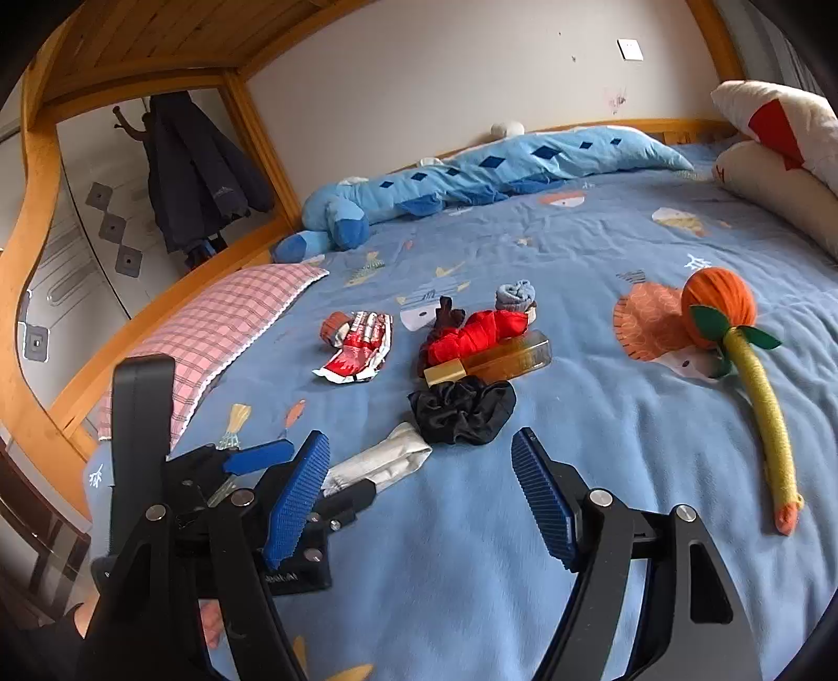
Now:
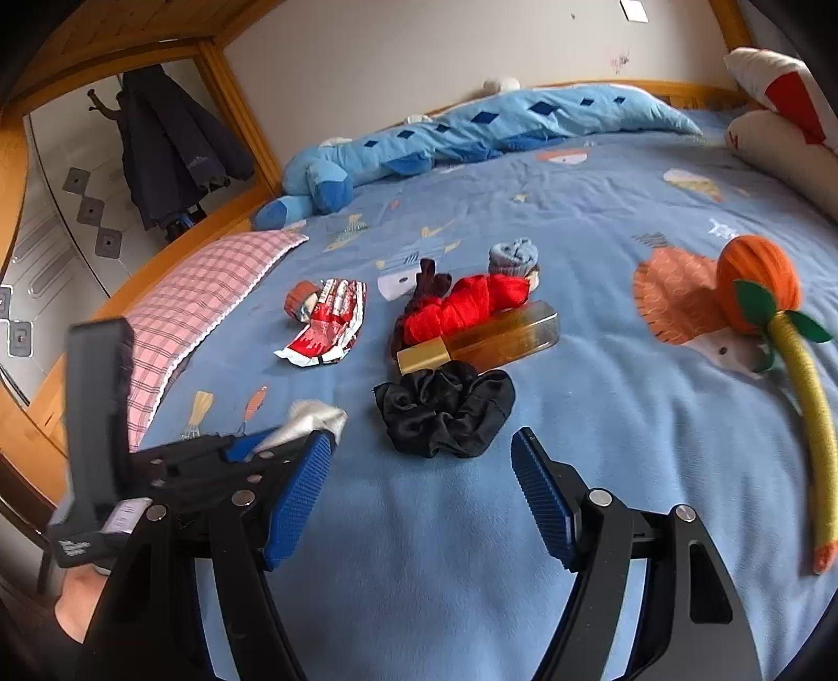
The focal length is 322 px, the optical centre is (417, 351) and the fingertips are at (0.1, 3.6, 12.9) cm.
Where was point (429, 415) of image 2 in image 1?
[451, 413]
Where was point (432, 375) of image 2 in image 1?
[453, 386]
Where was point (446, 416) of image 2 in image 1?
[464, 413]
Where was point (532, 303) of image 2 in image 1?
[530, 332]
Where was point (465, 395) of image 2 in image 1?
[478, 399]
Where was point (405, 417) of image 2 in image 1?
[434, 414]
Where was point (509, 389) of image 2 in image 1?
[511, 394]
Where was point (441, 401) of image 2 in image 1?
[461, 404]
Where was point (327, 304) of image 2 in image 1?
[358, 332]
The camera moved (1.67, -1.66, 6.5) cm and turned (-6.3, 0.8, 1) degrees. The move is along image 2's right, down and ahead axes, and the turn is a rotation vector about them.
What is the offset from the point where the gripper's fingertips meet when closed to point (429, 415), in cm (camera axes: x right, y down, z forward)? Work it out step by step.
In image 1: (451, 413)
Lens distortion: small
Without the rotation = (451, 413) rotated by (6.3, -0.8, -1) degrees = (447, 376)
Parallax in y = 376 − 415 = -39 px
Pixels from centre = 376 − 351 = 25 px
Depth = (focal length × move down − pixels from centre × move ahead) / parallax = (322 × (-1.66) − 25 × 6.5) / (-39) = (-534.52 − 162.5) / (-39) = -697.02 / (-39) = 17.9 cm
Right of the camera = (x − centre x) × depth / focal length = (429 − 417) × 17.9 / 322 = 0.7 cm
Down from the camera = (y − centre y) × depth / focal length = (415 − 351) × 17.9 / 322 = 3.6 cm
From the fingertips = (right, down, depth) − fingertips = (0.7, 3.6, 17.9) − (0.1, 3.6, 12.9) = (0.6, 0.0, 5.0) cm
Between the fingers? no
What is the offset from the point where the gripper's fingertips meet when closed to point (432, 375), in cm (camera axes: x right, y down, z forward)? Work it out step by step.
In image 1: (453, 386)
Lens distortion: small
Without the rotation = (453, 386) rotated by (6.3, -0.8, -1) degrees = (449, 350)
Parallax in y = 350 − 375 = -25 px
Pixels from centre = 350 − 351 = -1 px
Depth = (focal length × move down − pixels from centre × move ahead) / parallax = (322 × (-1.66) − (-1) × 6.5) / (-25) = (-534.52 − (-6.5)) / (-25) = -528.02 / (-25) = 21.1 cm
Right of the camera = (x − centre x) × depth / focal length = (432 − 417) × 21.1 / 322 = 1.0 cm
Down from the camera = (y − centre y) × depth / focal length = (375 − 351) × 21.1 / 322 = 1.6 cm
From the fingertips = (right, down, depth) − fingertips = (1.0, 1.6, 21.1) − (0.1, 3.6, 12.9) = (0.9, -2.0, 8.2) cm
Between the fingers? no
